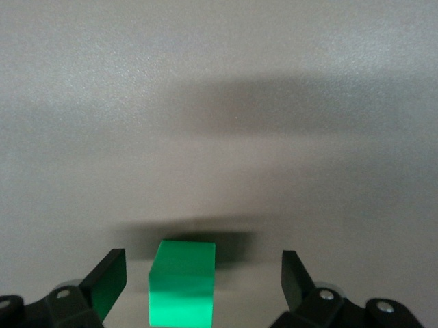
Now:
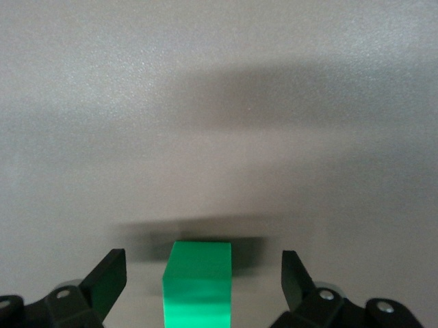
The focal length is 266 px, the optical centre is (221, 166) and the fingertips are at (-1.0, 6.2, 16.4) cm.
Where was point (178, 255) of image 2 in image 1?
[164, 253]
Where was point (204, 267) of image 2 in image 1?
[190, 265]
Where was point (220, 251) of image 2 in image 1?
[204, 250]
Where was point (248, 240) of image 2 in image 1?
[231, 241]
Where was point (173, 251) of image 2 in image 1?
[159, 249]
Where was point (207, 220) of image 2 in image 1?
[194, 220]
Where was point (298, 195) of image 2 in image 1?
[279, 200]
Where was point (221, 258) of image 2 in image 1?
[205, 257]
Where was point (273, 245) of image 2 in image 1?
[255, 246]
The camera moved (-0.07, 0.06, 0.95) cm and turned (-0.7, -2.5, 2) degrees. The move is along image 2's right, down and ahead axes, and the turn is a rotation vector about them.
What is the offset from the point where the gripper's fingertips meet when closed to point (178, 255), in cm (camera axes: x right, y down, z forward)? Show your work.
Same point in image 1: (164, 253)
Lens distortion: small
With the camera's turn undone = (164, 253) rotated by (0.7, 2.5, -2) degrees = (179, 250)
Disparity in y = 250 - 255 = -5 px, too small to triangulate
Depth ≈ 14.8 cm
Right of the camera = (x - centre x) · depth / focal length = (178 - 221) · 14.8 / 266 = -2.4 cm
Down from the camera = (y - centre y) · depth / focal length = (255 - 166) · 14.8 / 266 = 5.0 cm
Offset = (right, down, depth) - fingertips = (-2.4, 5.0, 14.8) - (-1.0, 6.2, 16.4) = (-1.4, -1.2, -1.6) cm
Would closing now pinch that exact spot? maybe
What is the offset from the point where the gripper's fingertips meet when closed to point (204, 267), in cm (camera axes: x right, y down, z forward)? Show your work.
Same point in image 1: (190, 265)
Lens distortion: small
With the camera's turn undone = (190, 265) rotated by (0.7, 2.5, -2) degrees = (205, 262)
Disparity in y = 262 - 267 = -5 px, too small to triangulate
Depth ≈ 13.8 cm
Right of the camera = (x - centre x) · depth / focal length = (204 - 221) · 13.8 / 266 = -0.9 cm
Down from the camera = (y - centre y) · depth / focal length = (267 - 166) · 13.8 / 266 = 5.2 cm
Offset = (right, down, depth) - fingertips = (-0.9, 5.2, 13.8) - (-1.0, 6.2, 16.4) = (0.1, -1.0, -2.6) cm
Would closing now pinch that exact spot? maybe
